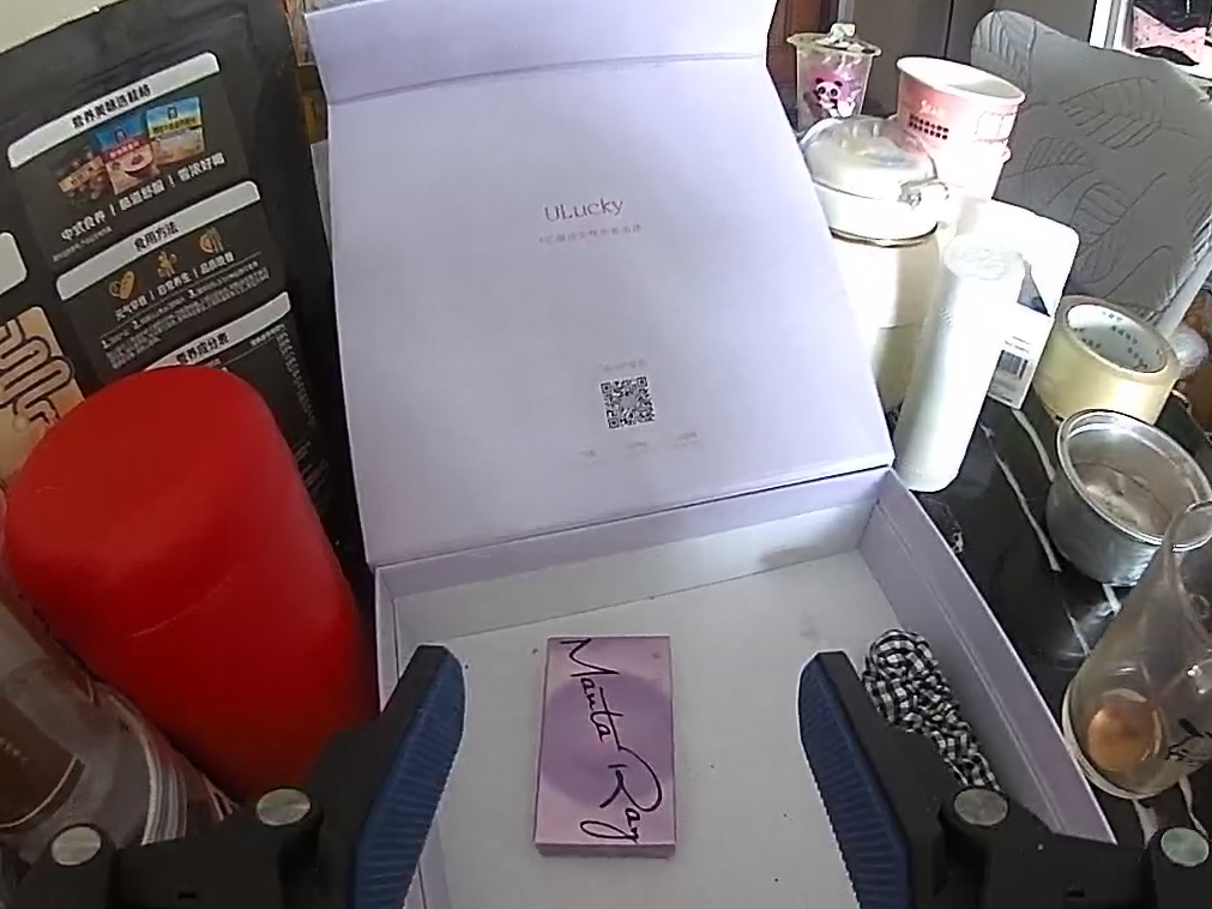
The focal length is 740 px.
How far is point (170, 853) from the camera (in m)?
0.07
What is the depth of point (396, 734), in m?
0.09
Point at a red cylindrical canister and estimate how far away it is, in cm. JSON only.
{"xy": [178, 564], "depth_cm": 17.1}
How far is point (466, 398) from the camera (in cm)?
28.7
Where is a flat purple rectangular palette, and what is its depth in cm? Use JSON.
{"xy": [606, 759], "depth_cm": 25.6}
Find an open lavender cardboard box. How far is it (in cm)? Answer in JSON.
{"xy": [954, 587], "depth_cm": 27.1}
